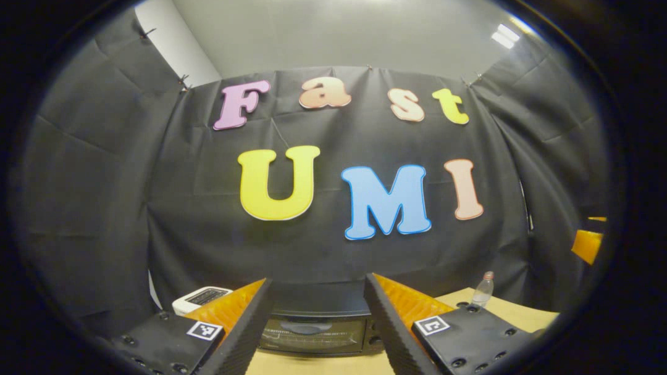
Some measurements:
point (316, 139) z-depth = 84.7 centimeters
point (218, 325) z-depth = 5.9 centimeters
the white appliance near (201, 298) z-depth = 41.9 centimeters
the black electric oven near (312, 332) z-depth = 33.8 centimeters
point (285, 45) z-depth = 176.8 centimeters
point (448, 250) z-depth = 72.9 centimeters
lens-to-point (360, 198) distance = 77.4 centimeters
